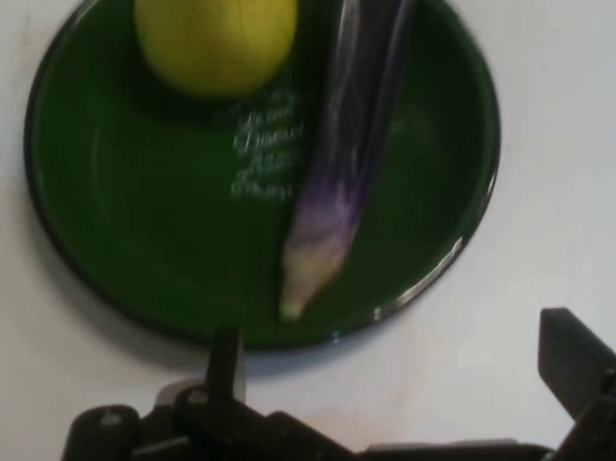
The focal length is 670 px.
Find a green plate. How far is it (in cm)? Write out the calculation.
Position in the image: (130, 212)
Edges: (26, 162), (499, 148)
Apparent size = sqrt((499 - 26)^2 + (162 - 148)^2) = 473 px
True size ≈ 21.9 cm
Depth = focal length * true size / apparent size = 670 * 21.9 / 473 = 31.0 cm
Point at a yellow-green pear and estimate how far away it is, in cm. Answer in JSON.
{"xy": [215, 19], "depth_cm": 30.4}
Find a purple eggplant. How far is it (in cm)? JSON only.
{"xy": [352, 147], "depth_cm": 31.2}
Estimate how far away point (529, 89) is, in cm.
36.1
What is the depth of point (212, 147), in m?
0.346
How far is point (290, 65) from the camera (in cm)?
36.3
